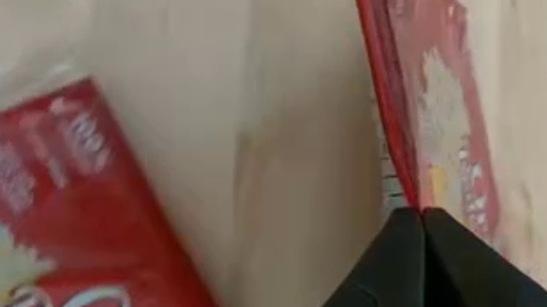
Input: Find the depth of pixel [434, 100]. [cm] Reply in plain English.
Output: That's 14.2 centimeters.
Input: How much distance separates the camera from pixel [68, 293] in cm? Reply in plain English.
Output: That's 16.4 centimeters.
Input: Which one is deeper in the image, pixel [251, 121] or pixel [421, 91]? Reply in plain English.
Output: Looks like pixel [251, 121].
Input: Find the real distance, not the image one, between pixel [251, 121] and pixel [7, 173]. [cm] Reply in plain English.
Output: About 6.8 centimeters, straight-line.
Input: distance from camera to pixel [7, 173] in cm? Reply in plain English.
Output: Roughly 16.3 centimeters from the viewpoint.
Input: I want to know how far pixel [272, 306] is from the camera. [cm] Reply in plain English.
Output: The depth is 18.5 centimeters.
